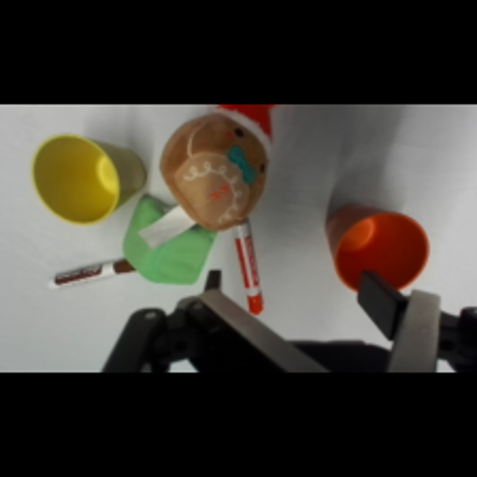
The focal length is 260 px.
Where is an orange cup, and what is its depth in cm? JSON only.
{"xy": [382, 250], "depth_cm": 27.4}
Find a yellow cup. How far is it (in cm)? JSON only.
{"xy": [84, 177], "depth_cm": 27.6}
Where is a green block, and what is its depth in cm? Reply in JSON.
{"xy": [167, 248], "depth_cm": 27.2}
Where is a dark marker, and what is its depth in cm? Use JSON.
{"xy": [90, 275], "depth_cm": 32.1}
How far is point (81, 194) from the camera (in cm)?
26.8
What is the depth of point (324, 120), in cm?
26.1
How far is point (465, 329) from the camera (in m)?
0.10
